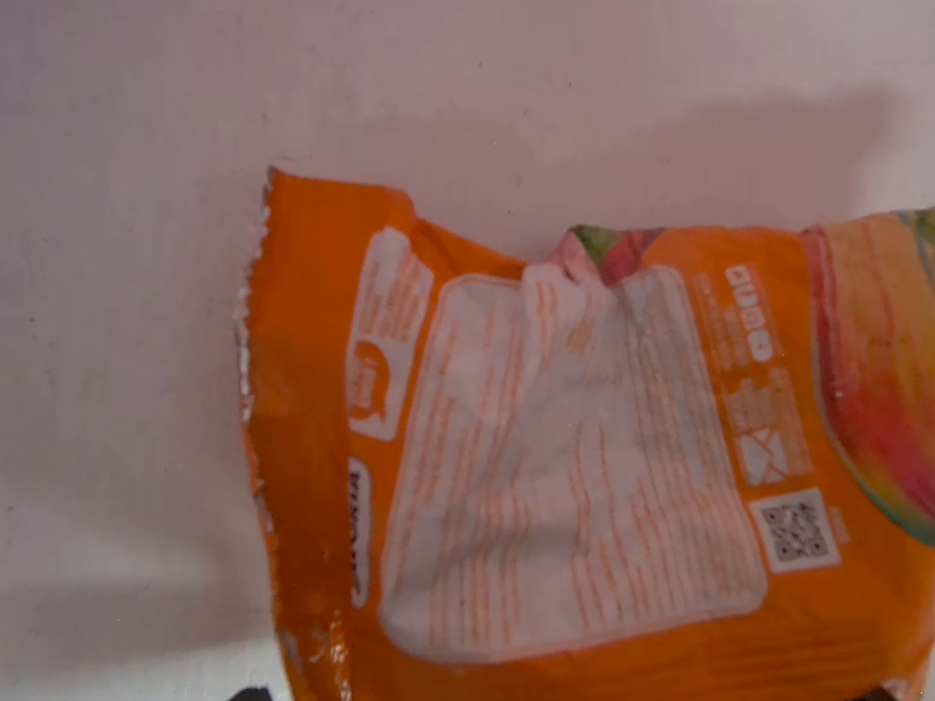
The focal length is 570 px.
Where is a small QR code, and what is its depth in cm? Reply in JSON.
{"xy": [796, 532], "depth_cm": 9.5}
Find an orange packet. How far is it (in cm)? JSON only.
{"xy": [598, 465], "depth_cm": 9.3}
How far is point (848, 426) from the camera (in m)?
0.095
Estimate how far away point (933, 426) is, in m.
0.095
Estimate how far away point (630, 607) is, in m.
0.092
